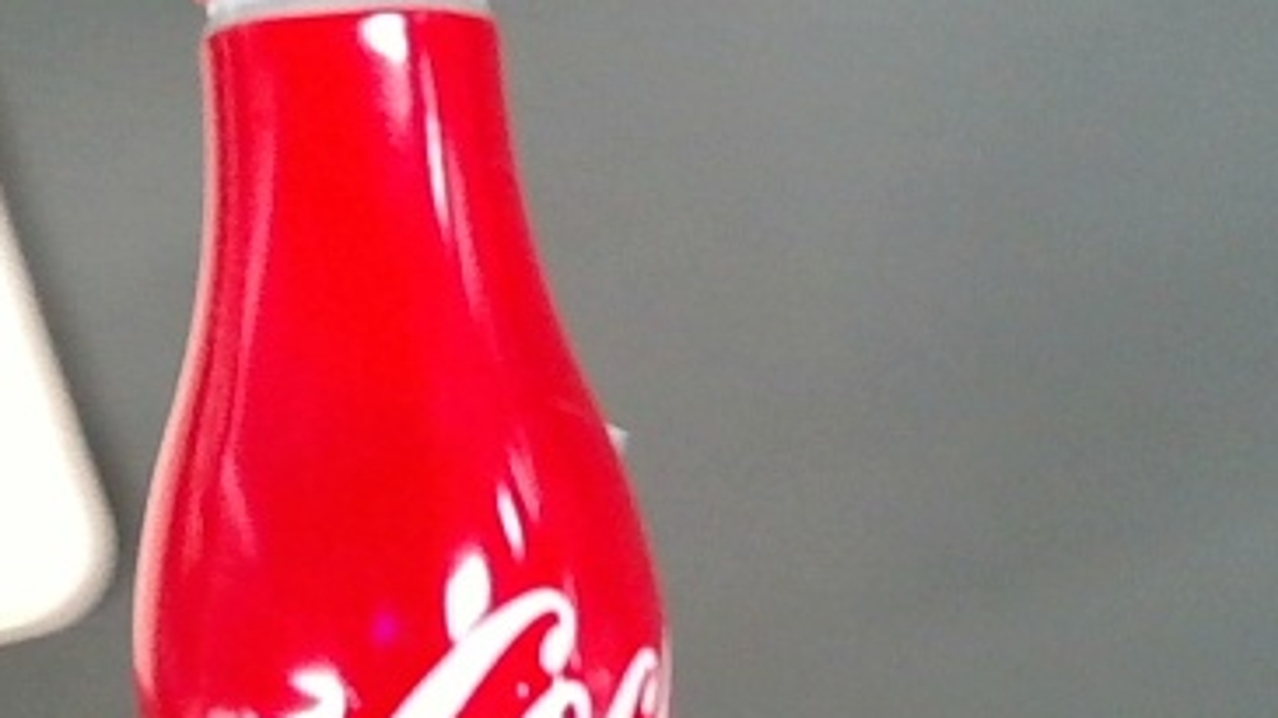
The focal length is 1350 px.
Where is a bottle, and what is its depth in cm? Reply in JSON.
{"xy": [400, 639], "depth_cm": 10.9}
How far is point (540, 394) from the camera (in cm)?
11.6
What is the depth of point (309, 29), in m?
0.11
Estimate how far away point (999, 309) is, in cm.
46.1
